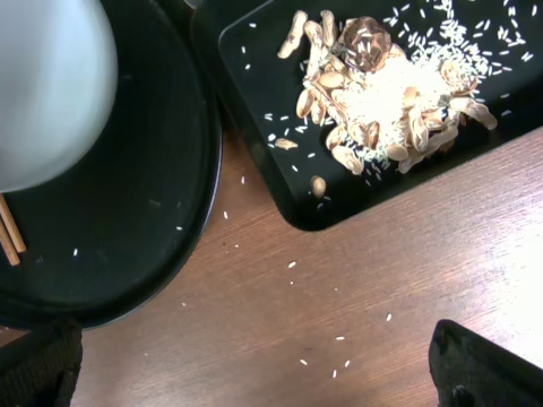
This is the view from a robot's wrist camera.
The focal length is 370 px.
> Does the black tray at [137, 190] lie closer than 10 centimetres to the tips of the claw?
Nope.
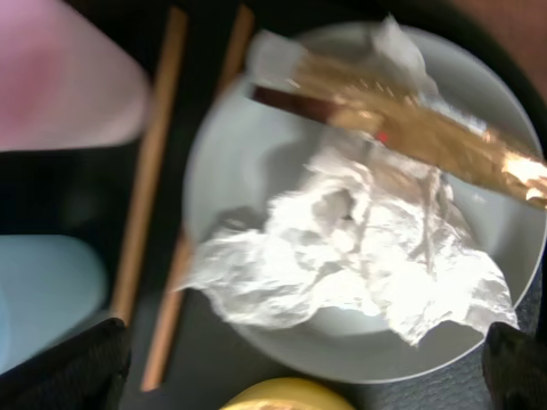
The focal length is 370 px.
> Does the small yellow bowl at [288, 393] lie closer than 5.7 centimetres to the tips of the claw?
Nope.
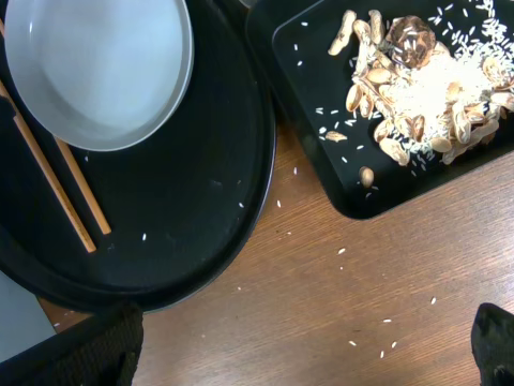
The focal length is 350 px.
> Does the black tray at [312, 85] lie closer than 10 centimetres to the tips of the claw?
Nope.
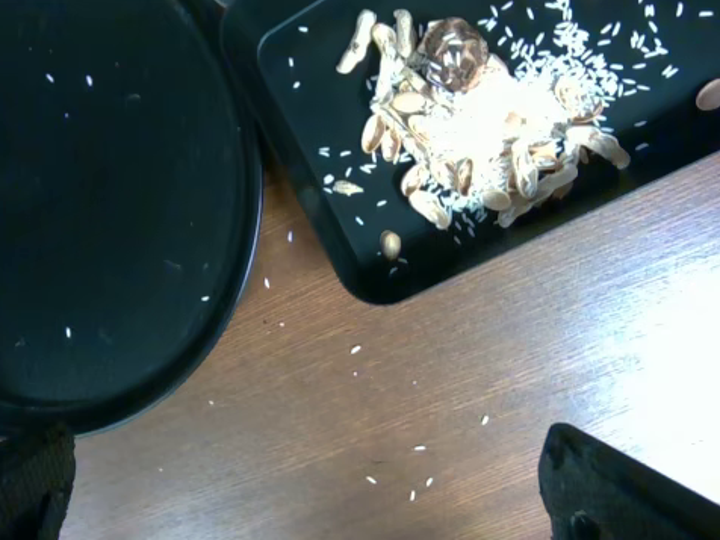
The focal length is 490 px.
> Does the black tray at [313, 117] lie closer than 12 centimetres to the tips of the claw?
Nope.
